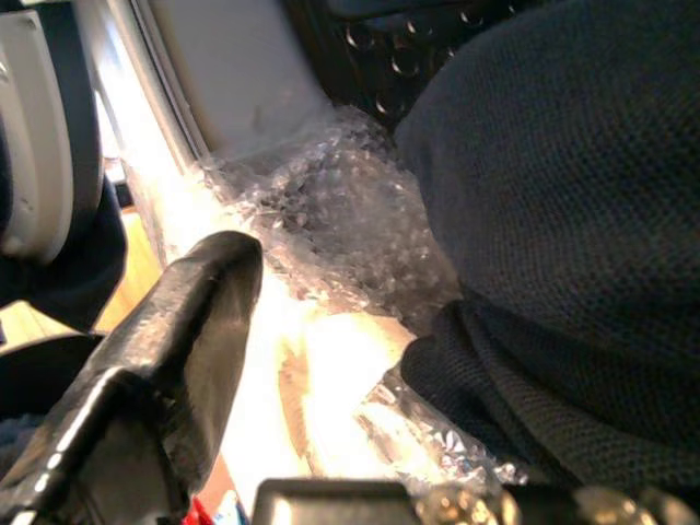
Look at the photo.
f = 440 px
[request] i need the depth for the dark knitted cloth at (568,218)
[reply] 2.4 in
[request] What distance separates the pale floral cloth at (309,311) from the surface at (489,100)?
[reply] not in the image
[request] Could you figure out which of the surface at (295,351) and the surface at (57,222) is farther away?
[reply] the surface at (57,222)
